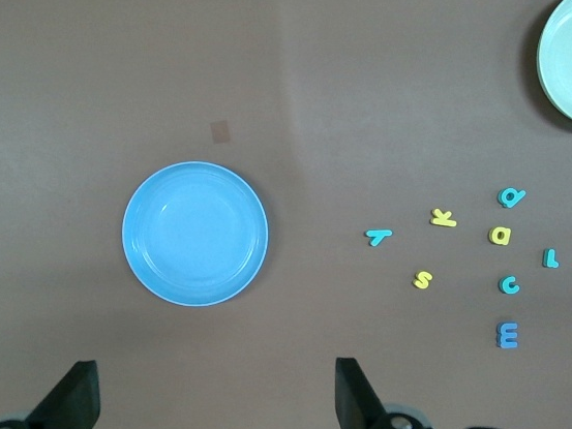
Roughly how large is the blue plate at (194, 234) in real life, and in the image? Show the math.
Real size ≈ 19.9 cm
Edges: (122, 234), (268, 234)
Apparent size = 268 - 122 = 146 px
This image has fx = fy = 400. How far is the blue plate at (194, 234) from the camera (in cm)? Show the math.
Distance from the camera = focal length · real size / apparent size = 400 · 19.9 / 146 = 54.5 cm
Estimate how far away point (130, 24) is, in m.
0.553
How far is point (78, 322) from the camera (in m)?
0.580
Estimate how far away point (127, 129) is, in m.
0.562
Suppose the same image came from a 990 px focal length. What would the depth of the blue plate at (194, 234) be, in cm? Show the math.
Distance from the camera = focal length · real size / apparent size = 990 · 19.9 / 146 = 134.9 cm
